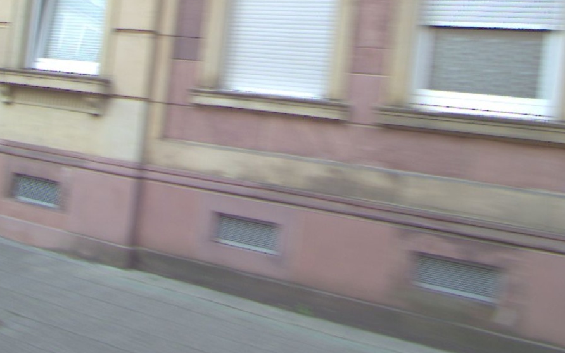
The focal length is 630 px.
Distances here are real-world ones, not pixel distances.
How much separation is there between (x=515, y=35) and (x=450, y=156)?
100 centimetres

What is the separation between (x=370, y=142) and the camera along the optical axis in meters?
5.05

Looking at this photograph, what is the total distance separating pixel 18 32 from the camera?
20.2 feet

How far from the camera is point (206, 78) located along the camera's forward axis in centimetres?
553

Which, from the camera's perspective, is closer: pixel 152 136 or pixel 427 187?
pixel 427 187

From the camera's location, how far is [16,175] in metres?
6.08

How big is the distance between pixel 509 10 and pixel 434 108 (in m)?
0.88

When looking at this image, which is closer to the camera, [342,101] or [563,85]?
[563,85]

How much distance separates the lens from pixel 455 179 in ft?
15.9

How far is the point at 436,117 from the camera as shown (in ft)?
15.7

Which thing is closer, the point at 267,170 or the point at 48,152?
the point at 267,170

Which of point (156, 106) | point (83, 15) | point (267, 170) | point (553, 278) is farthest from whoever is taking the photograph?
point (83, 15)

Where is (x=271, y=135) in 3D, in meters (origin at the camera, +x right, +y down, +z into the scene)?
(-0.10, -0.33, 5.34)

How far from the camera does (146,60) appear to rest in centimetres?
558

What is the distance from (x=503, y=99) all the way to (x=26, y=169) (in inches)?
173

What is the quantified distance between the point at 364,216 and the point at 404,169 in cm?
46

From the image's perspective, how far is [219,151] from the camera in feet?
17.8

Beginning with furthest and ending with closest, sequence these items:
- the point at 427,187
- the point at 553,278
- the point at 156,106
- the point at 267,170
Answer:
the point at 156,106, the point at 267,170, the point at 427,187, the point at 553,278

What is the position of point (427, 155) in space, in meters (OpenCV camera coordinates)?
(1.08, -0.16, 4.89)

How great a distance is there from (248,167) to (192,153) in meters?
0.55

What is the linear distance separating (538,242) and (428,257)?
2.42 feet

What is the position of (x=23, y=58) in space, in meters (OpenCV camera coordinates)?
(-2.69, -1.17, 6.17)

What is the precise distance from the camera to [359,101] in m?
5.07
